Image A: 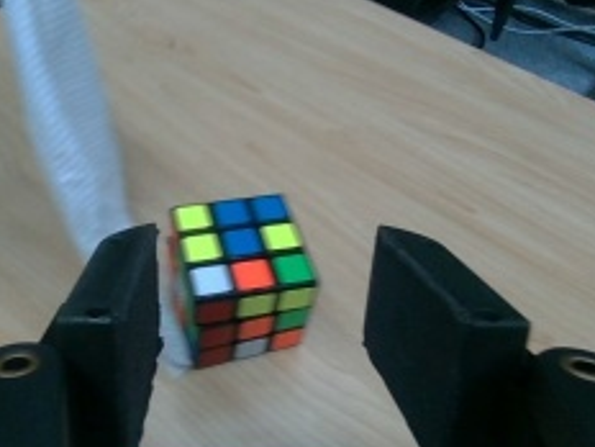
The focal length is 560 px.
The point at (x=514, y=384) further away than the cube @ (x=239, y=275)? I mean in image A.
no
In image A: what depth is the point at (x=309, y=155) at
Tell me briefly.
Close to 15.3in.
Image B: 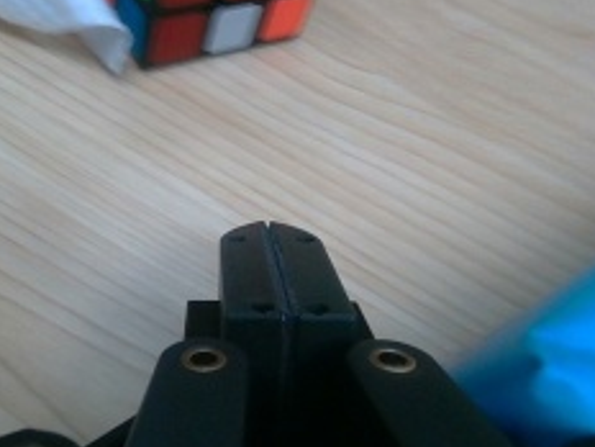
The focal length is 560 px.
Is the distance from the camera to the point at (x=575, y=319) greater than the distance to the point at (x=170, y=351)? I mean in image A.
yes
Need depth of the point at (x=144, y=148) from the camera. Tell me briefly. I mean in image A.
I'd estimate 14.5in.
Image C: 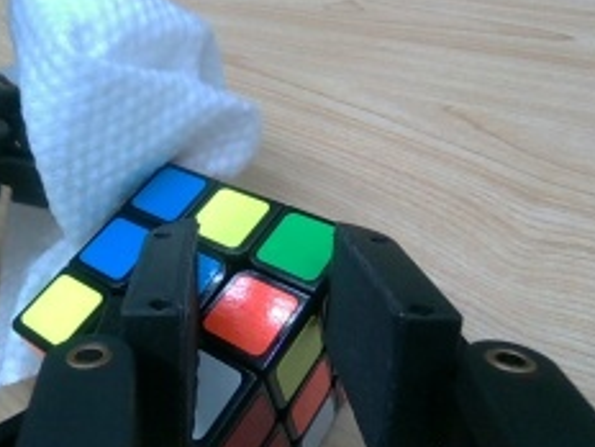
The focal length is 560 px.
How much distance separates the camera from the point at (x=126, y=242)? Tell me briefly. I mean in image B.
Depth: 4.8in.
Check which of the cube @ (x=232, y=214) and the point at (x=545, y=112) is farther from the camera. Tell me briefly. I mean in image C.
The point at (x=545, y=112) is the more distant one.
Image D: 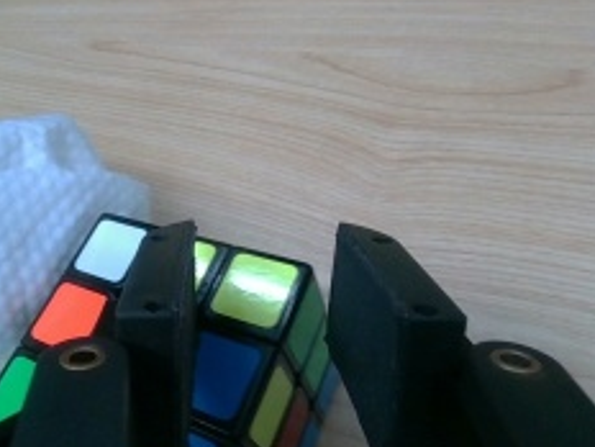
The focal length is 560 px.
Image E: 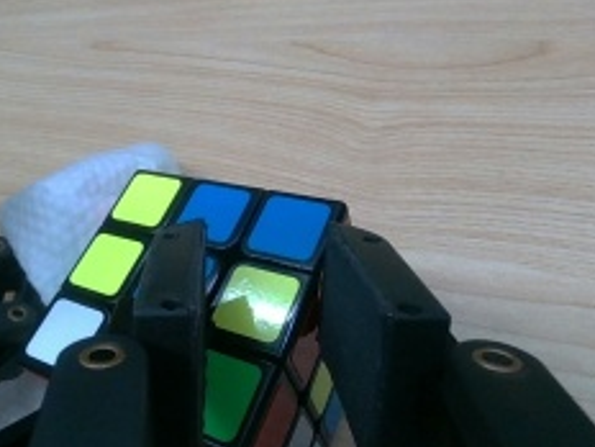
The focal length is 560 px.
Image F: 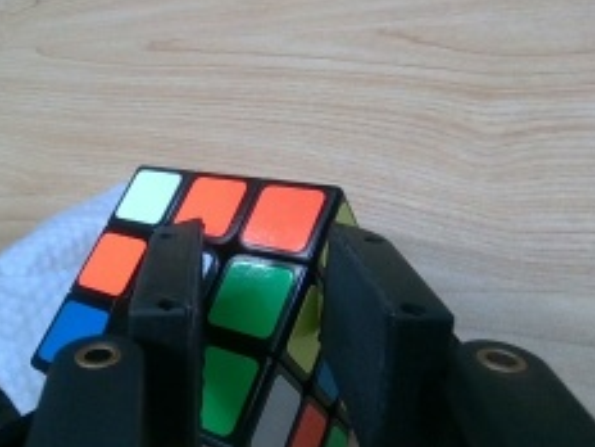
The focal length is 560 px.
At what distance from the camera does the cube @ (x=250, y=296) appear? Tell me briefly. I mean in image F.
About 3.6in from the camera.
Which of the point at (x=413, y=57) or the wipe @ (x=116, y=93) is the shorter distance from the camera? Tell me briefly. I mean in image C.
The wipe @ (x=116, y=93) is closer.
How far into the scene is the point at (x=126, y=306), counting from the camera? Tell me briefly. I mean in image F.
I'd estimate 3.8in.
